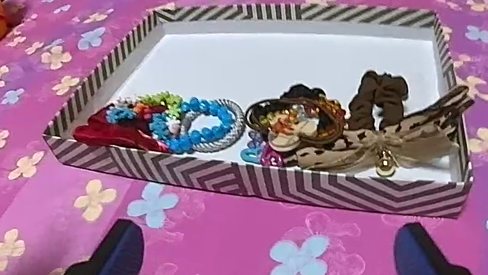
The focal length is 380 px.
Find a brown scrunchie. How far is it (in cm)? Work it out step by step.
Pixel: (384, 92)
Endpoints: (352, 98), (403, 108)
Size in the image = √((403 − 352)² + (108 − 98)²) = 52 px
Physical size ≈ 4.0 cm
Distance = focal length × physical size ÷ size in the image = 380 × 4.0 ÷ 52 = 29.2 cm
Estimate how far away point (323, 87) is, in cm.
33.0
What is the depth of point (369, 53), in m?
0.360
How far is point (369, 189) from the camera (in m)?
0.214
